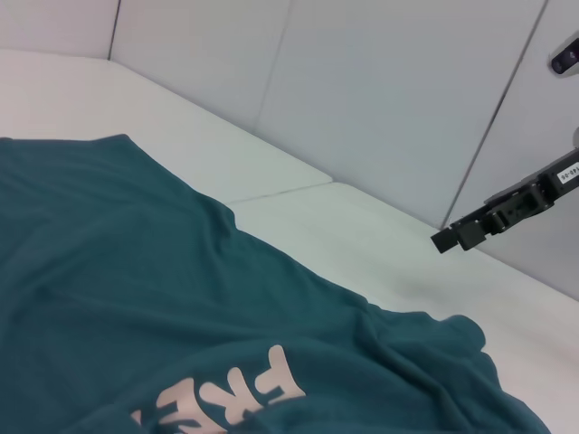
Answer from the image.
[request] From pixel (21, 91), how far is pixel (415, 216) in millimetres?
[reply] 617mm
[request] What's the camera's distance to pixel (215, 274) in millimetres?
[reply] 505mm
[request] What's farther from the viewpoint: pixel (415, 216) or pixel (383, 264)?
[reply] Pixel (415, 216)
